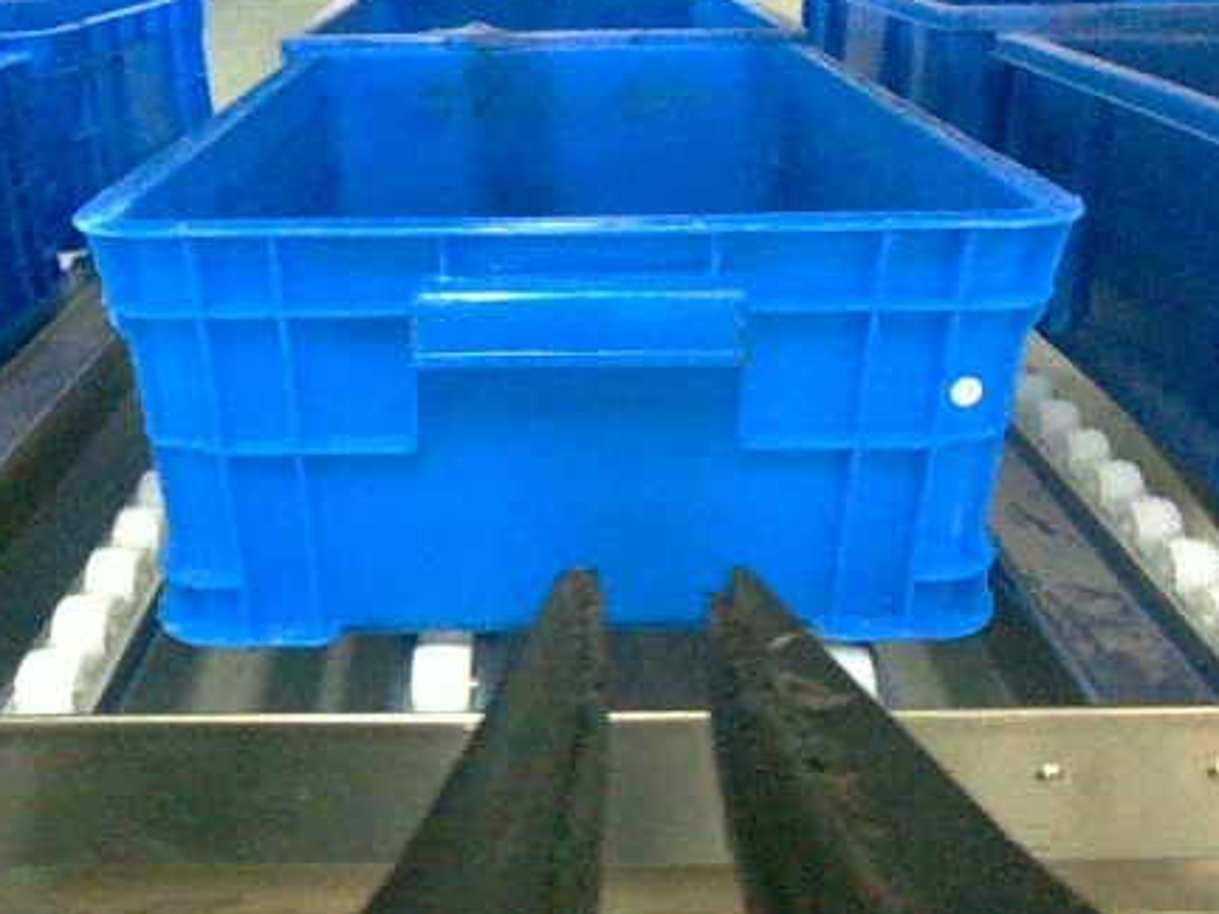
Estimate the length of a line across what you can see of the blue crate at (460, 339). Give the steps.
Physical size ≈ 28.9 cm
Edge pixels: (129, 342), (1026, 334)
Size in the image = sqrt((1026 - 129)^2 + (342 - 334)^2) = 897 px
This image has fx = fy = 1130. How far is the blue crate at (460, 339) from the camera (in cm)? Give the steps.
Distance from the camera = focal length * physical size / size in the image = 1130 * 28.9 / 897 = 36.4 cm
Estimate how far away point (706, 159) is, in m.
0.749
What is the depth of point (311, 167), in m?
0.664
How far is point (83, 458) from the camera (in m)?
0.611
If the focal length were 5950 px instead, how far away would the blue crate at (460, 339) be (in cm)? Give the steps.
Distance from the camera = focal length * physical size / size in the image = 5950 * 28.9 / 897 = 191.7 cm
